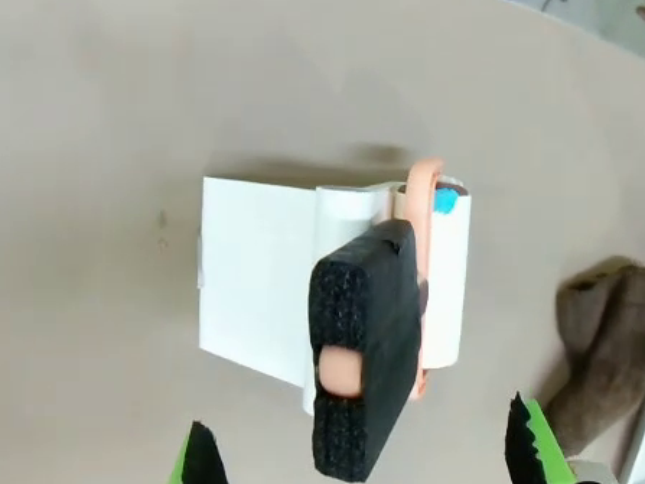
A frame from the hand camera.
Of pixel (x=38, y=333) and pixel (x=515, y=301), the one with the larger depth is pixel (x=515, y=301).
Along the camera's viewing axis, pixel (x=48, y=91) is 25.6 cm out.
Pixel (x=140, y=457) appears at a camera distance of 31.1 cm.
